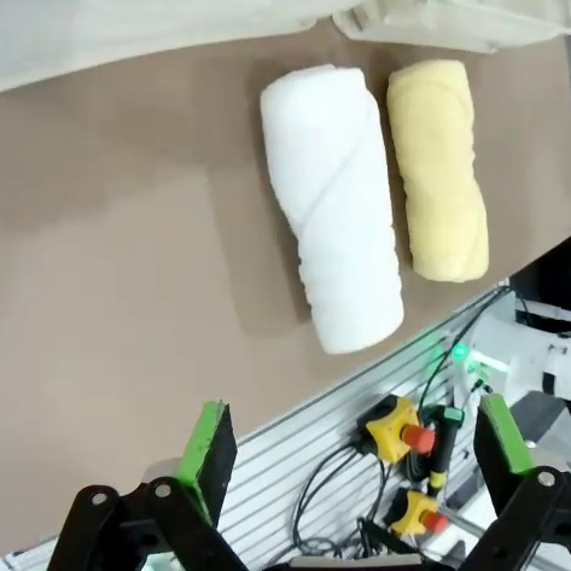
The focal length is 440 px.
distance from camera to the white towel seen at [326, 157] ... 28.9 cm
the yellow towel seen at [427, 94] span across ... 6.5 cm
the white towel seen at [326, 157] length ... 20.7 cm
